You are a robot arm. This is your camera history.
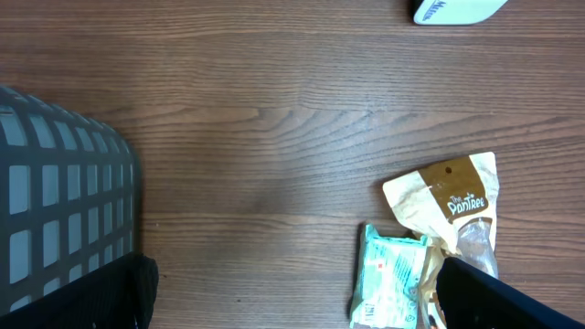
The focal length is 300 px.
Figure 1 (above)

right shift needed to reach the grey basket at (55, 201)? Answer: Nope
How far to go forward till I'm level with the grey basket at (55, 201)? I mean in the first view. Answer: 8.2 cm
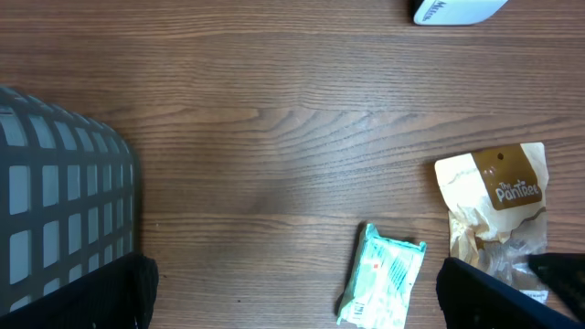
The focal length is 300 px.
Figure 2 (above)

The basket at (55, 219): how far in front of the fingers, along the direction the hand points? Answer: 7.7 cm
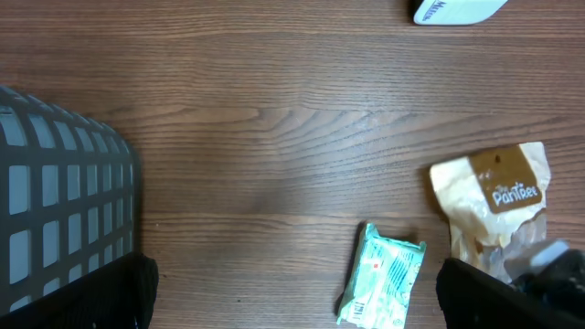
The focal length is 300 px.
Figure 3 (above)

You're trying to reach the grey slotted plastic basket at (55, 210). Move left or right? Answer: Left
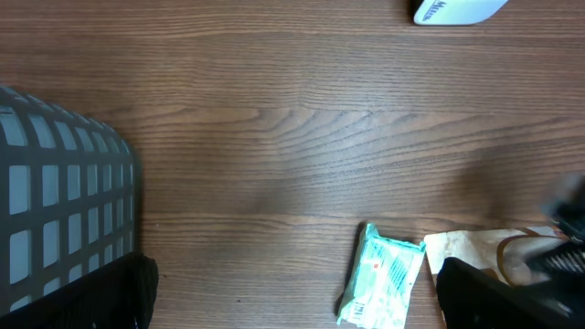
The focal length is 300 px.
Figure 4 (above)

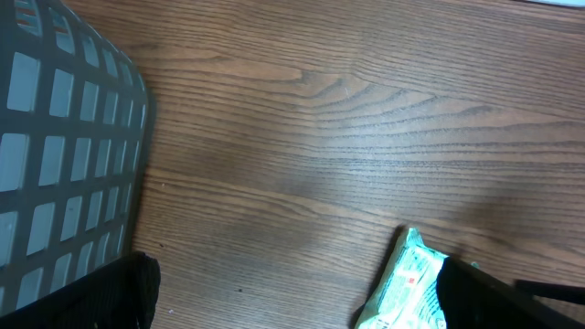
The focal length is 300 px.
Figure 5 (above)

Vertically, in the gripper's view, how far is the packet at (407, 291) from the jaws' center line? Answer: Down: 14.9 cm
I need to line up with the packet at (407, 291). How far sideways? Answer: Right: 10.4 cm
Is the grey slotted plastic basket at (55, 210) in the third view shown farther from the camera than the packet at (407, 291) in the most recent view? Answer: Nope
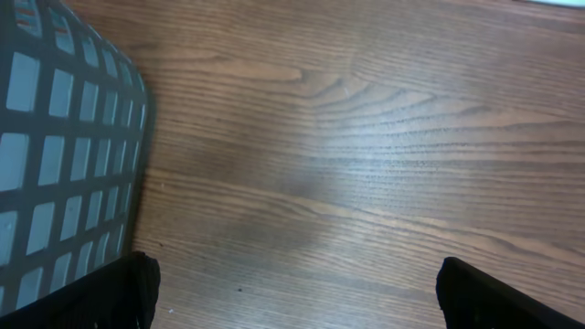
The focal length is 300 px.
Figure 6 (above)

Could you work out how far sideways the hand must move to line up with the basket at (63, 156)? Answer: Left: 12.6 cm
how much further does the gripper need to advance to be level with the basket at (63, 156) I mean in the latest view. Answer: 7.6 cm
